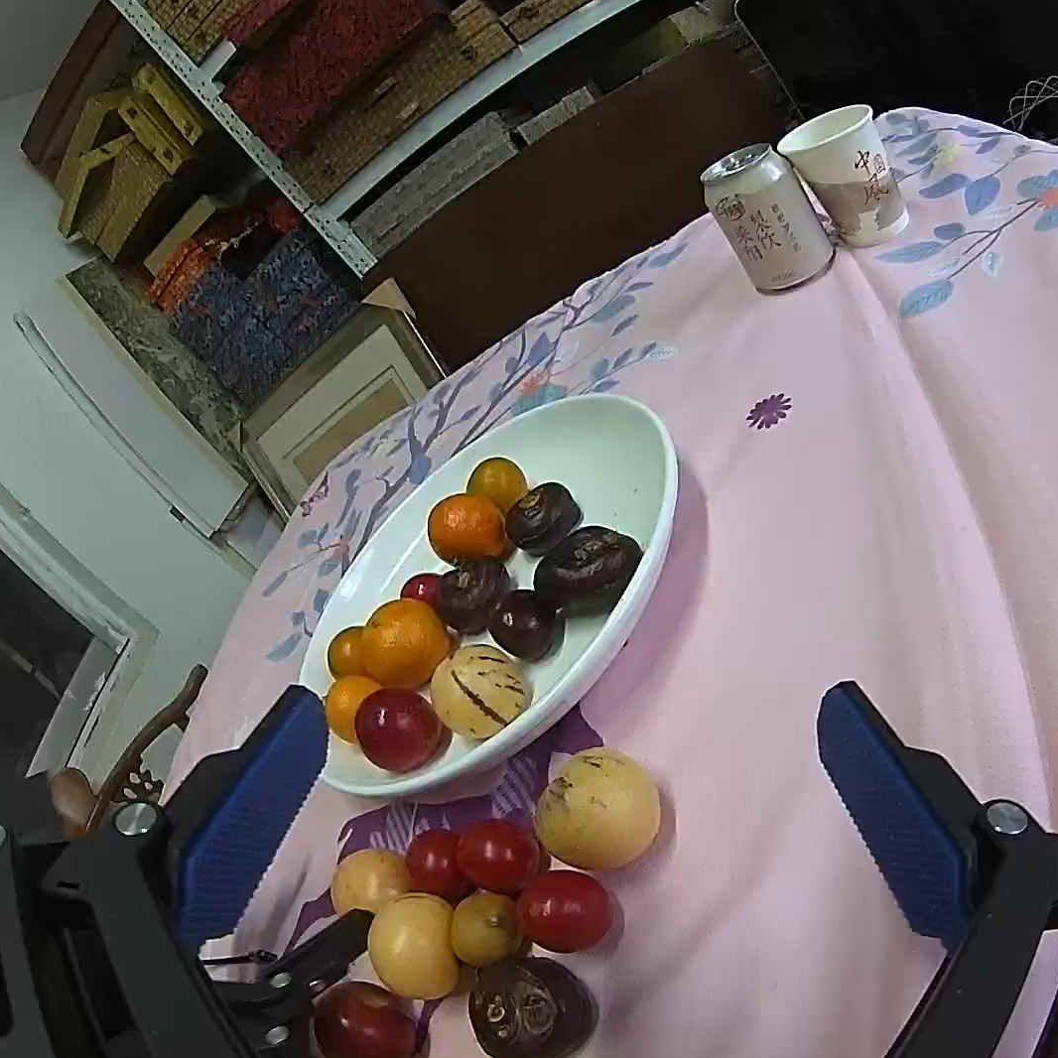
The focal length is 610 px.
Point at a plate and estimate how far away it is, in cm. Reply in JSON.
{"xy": [606, 447], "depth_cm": 33.6}
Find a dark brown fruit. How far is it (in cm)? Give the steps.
Pixel: (523, 626)
Opposite edges: (497, 603), (555, 649)
Size in the image = √((555 − 497)² + (649 − 603)²) = 74 px
True size ≈ 3.2 cm
Depth = focal length × true size / size in the image = 610 × 3.2 / 74 = 26.4 cm
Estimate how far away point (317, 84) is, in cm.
84.0
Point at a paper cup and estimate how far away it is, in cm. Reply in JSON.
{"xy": [838, 151], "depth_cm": 30.0}
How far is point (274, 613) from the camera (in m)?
0.529
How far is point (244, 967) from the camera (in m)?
0.161
